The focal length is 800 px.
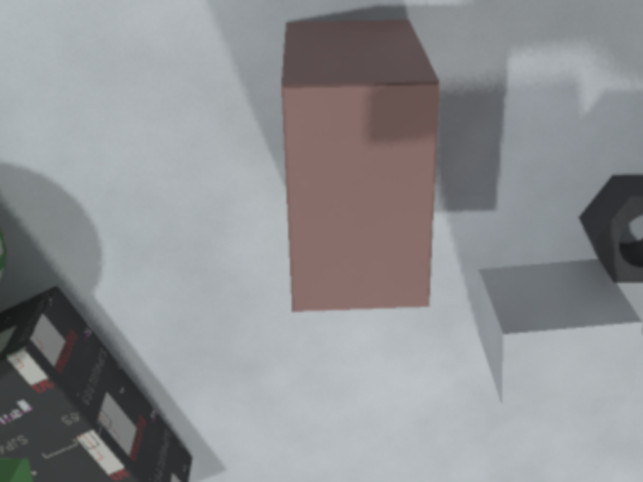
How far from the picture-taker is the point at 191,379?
35.9 centimetres

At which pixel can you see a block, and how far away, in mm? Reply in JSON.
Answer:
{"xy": [558, 331], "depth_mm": 294}

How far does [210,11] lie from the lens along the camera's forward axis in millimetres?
280

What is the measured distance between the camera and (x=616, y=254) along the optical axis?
0.31 metres

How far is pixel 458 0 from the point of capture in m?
0.28

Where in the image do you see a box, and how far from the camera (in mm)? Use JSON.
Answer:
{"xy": [359, 163], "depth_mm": 231}

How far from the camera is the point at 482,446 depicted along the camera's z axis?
383 mm

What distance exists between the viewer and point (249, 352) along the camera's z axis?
353 mm
